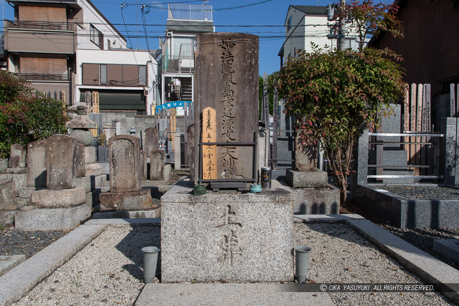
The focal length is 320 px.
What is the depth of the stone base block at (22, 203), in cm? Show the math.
Opposite edges: (16, 202), (30, 202)
True size ≈ 33.0 cm
Apparent size = 30 − 16 = 14 px
Distance = focal length × true size ÷ apparent size = 320 × 33.0 ÷ 14 = 754.3 cm
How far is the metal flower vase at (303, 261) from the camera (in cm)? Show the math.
Opposite edges: (301, 244), (303, 282)
True size ≈ 37.4 cm
Apparent size = √((303 − 301)² + (282 − 244)²) = 38 px
Distance = focal length × true size ÷ apparent size = 320 × 37.4 ÷ 38 = 314.9 cm
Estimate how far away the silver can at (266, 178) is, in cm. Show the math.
Opposite edges: (266, 166), (265, 189)
True size ≈ 25.2 cm
Apparent size = √((266 − 265)² + (189 − 166)²) = 23 px
Distance = focal length × true size ÷ apparent size = 320 × 25.2 ÷ 23 = 350.6 cm
